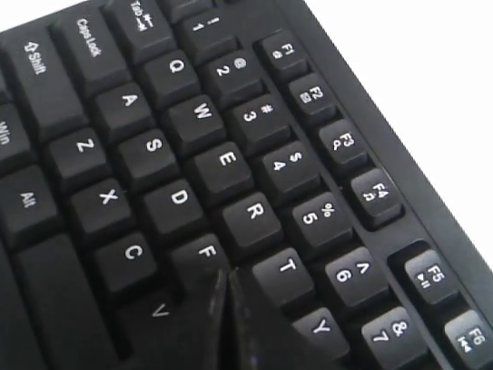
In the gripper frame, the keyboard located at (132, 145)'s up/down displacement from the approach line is 4.1 cm up.
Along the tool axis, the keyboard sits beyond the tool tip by 3.6 cm.
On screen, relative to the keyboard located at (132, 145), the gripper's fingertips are lower.
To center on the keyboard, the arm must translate left.
